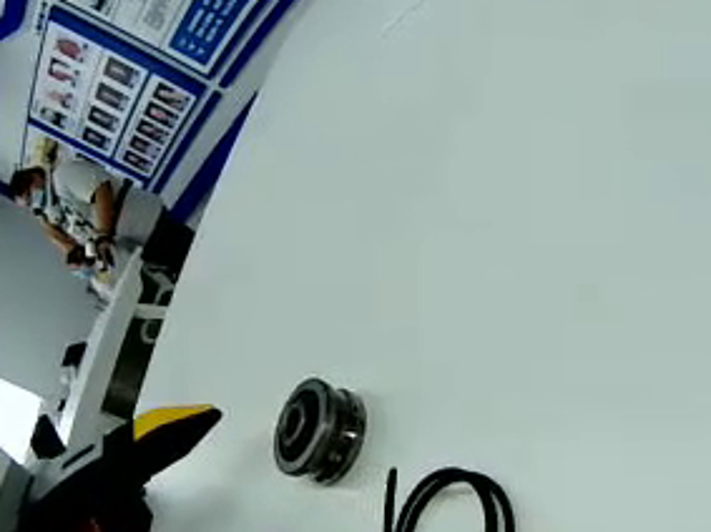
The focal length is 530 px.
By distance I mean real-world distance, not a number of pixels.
(1) Say how far the spot at pixel (378, 312) is from the spot at pixel (564, 400). Round it.
Solution: 11 cm
(2) Is the distance from the camera to the spot at pixel (169, 475) greater than the distance to the spot at pixel (531, 207)?
Solution: yes
(3) Estimate the distance between the camera and the spot at pixel (335, 43). Round it.
Solution: 61 cm
(4) distance camera the spot at pixel (378, 312)
Round it.
Solution: 23 cm
(5) How far is it from the spot at pixel (621, 129) over to the spot at pixel (531, 207)? Round it.
Solution: 4 cm
(6) camera to the spot at pixel (564, 400) longer than camera to the spot at pixel (649, 405)?
Solution: yes
(7) Guess how far the spot at pixel (621, 129) is from the lens. Round it.
Solution: 16 cm
